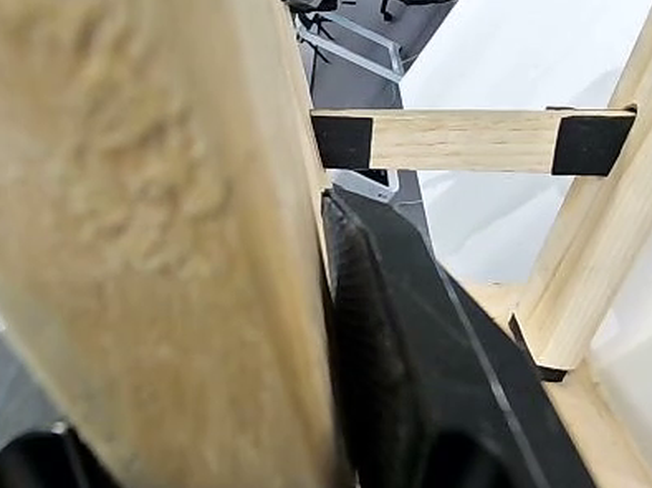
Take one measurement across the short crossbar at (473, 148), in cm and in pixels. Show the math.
Physical size ~ 2.8 cm
Edges: (473, 110), (474, 172)
Size in the image = sqrt((474 - 473)**2 + (172 - 110)**2) = 62 px
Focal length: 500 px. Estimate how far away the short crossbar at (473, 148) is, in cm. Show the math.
Depth = focal length * physical size / size in the image = 500 * 2.8 / 62 = 22.6 cm
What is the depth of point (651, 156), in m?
0.20
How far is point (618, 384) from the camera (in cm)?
24.1
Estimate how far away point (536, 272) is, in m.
0.24
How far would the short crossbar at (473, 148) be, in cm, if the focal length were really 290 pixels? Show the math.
Depth = focal length * physical size / size in the image = 290 * 2.8 / 62 = 13.1 cm
